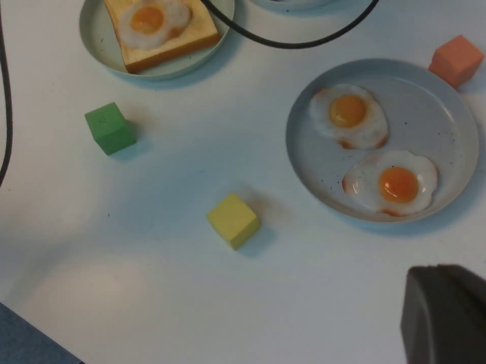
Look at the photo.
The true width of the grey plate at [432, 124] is 7.9 inches.
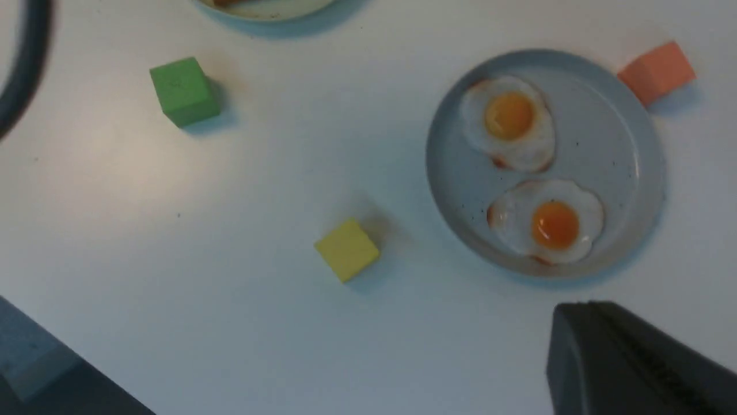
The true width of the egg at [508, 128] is 3.2 inches.
